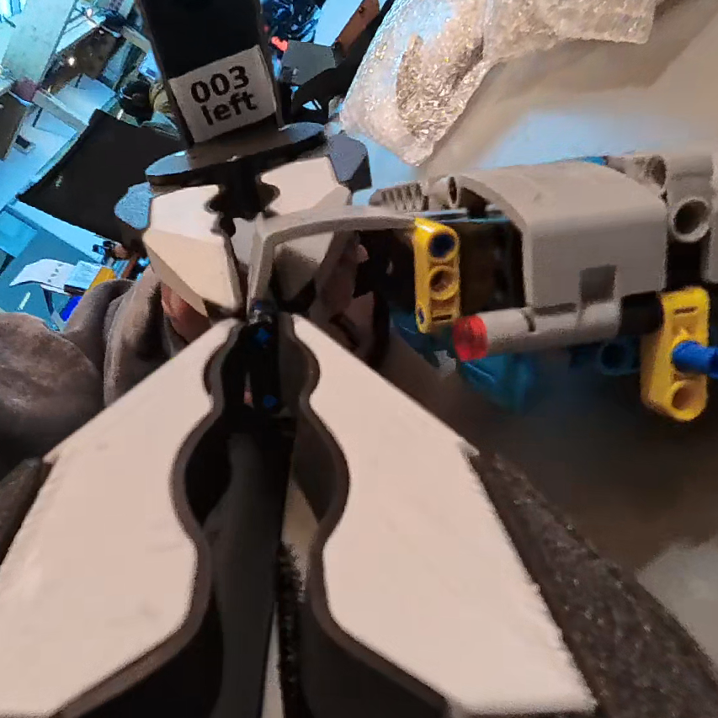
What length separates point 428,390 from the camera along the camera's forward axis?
0.879 feet

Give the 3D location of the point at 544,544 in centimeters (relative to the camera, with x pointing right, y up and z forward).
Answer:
(2.1, -2.3, 8.4)

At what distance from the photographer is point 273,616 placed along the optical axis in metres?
0.261

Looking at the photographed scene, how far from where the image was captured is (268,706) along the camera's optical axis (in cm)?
22.9

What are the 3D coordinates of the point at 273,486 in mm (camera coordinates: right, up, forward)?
(-45, -63, 316)

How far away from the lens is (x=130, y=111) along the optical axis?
379.4cm

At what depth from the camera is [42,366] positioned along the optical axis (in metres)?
0.421

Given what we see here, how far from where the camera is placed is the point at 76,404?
411 millimetres

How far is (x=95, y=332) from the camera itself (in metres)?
0.444

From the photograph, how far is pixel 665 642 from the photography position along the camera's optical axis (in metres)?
0.073

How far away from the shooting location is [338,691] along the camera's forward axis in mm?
70

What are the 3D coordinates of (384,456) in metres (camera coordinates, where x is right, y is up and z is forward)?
(0.002, -0.014, 0.096)
